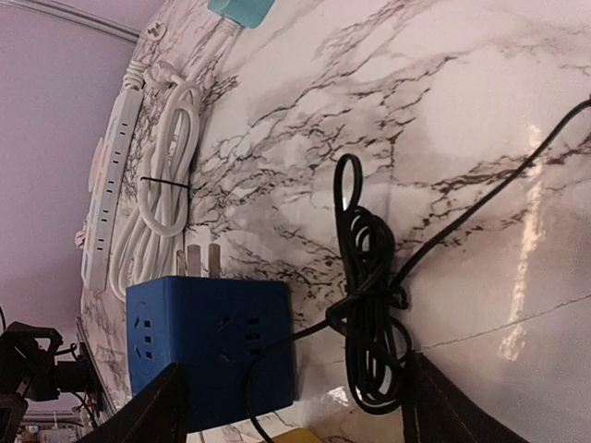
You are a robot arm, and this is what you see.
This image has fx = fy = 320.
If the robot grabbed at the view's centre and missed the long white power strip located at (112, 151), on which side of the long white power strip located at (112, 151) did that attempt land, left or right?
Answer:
Right
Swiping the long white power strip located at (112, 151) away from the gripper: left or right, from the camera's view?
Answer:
Left
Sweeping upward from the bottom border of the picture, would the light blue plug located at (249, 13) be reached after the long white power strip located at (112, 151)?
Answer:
Yes
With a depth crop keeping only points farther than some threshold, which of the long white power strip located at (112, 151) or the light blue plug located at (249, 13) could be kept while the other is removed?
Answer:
The long white power strip
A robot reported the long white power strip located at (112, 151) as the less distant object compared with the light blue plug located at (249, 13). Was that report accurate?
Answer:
No
